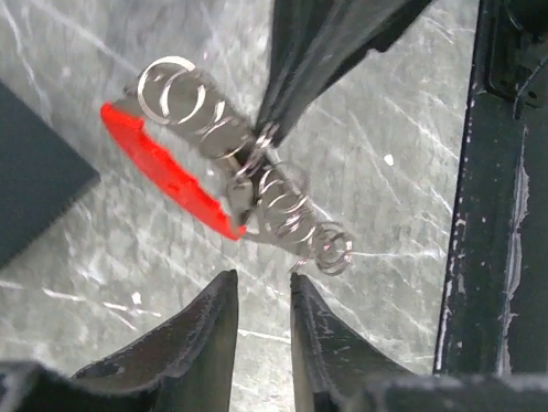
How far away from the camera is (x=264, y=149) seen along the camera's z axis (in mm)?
198

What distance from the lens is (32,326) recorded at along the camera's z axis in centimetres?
32.7

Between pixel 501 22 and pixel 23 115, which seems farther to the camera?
pixel 501 22

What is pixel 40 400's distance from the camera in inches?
1.31

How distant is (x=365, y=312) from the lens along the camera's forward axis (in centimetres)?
39.4

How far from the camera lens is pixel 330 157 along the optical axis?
412 mm

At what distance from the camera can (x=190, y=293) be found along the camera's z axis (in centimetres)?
35.9

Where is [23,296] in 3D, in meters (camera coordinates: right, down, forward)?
(-0.173, 0.063, 0.329)

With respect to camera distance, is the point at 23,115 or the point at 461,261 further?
the point at 461,261

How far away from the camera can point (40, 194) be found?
0.321 meters

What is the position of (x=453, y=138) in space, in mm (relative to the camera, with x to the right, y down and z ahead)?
(171, -63, 451)

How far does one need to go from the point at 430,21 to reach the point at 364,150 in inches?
6.20

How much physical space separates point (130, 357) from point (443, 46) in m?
0.466

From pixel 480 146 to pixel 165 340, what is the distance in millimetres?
435

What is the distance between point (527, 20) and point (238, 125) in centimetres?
41.4

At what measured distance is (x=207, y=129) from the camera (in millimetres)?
184

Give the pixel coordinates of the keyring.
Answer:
(204,167)

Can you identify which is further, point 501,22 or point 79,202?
point 501,22
